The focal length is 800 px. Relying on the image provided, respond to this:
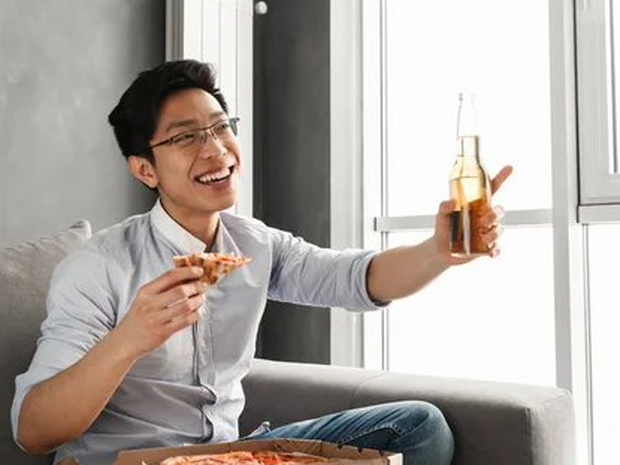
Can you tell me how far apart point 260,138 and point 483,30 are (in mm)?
880

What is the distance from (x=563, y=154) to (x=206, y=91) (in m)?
1.11

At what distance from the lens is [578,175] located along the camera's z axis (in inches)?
91.1

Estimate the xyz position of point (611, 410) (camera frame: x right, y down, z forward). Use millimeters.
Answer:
(855, 504, 2315)

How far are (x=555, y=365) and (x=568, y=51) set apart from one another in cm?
91

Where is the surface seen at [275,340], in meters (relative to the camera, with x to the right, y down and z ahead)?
(-0.12, 0.39, 2.89)

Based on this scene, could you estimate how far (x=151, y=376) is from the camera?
1.52 m

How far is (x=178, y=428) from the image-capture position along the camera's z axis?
4.99 feet

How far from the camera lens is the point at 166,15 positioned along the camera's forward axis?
8.37ft

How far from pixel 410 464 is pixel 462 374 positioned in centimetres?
122

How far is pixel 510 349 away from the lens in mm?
2530

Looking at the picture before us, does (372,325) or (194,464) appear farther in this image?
(372,325)

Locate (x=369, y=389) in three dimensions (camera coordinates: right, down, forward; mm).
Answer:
(129, 338, 1744)

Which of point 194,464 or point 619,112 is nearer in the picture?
point 194,464

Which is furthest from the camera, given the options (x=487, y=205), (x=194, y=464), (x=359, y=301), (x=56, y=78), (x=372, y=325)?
(x=372, y=325)

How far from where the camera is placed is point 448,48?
2.70 meters

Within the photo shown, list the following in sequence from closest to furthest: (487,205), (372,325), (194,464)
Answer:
(194,464), (487,205), (372,325)

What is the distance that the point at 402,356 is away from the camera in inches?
113

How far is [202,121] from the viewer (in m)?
1.62

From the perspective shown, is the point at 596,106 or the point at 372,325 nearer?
the point at 596,106

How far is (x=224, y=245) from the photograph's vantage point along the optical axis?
1.73 meters

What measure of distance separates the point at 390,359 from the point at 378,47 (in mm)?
1135

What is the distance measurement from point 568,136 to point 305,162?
93 centimetres
